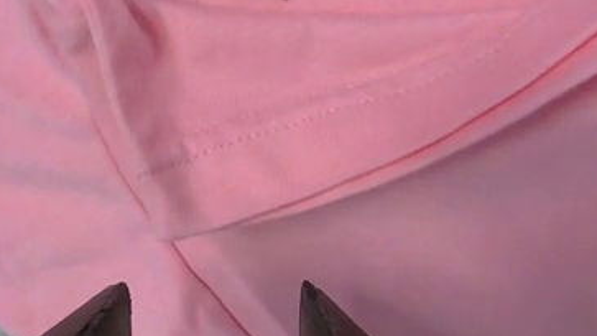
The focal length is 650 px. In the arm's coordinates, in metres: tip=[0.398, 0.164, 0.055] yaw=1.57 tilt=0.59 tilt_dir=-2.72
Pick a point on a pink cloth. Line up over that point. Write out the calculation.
Pink cloth: pixel (425, 74)
Spot straight below the gripper: (252, 241)
Offset right in the picture ≈ 0.043 m
Offset up in the picture ≈ 0.048 m
Picture right, in the arm's axes = (cos(yaw), sin(yaw)) = (cos(1.57), sin(1.57)) = (0.001, 1.000)
Picture up, in the arm's axes = (-sin(yaw), cos(yaw)) = (-1.000, 0.001)
Move = offset right · picture right + offset up · picture up = 0.043 · (0.001, 1.000) + 0.048 · (-1.000, 0.001) = (-0.048, 0.043) m
Goal = tip + move = (0.398, 0.164) + (-0.048, 0.043) = (0.350, 0.207) m
Distance to move = √((-0.048)² + 0.043²) = 0.064 m
Lined up before moving (within 0.02 m)? 0.064 ≥ 0.02, so no
